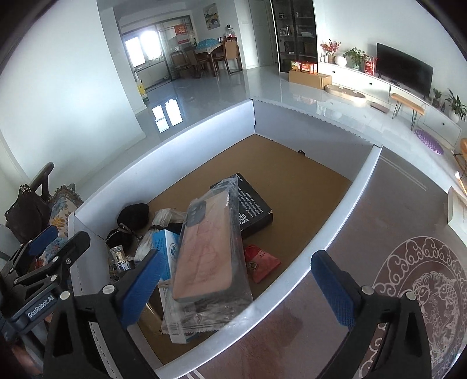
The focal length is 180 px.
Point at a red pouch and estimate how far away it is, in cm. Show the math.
Position in the image: (261, 262)
Edges: (245, 246), (269, 274)
Apparent size = √((269 − 245)² + (274 − 246)²) = 37 px
True size ≈ 5.1 cm
Distance from the camera = focal length × true size ÷ apparent size = 180 × 5.1 ÷ 37 = 24.8 cm
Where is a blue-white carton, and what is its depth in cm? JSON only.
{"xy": [168, 251], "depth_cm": 18.9}
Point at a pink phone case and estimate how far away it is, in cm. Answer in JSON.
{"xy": [210, 251], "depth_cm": 17.7}
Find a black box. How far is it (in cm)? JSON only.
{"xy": [254, 210], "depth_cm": 25.5}
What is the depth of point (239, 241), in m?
0.179
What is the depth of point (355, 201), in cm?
17.1
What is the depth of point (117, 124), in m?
1.403
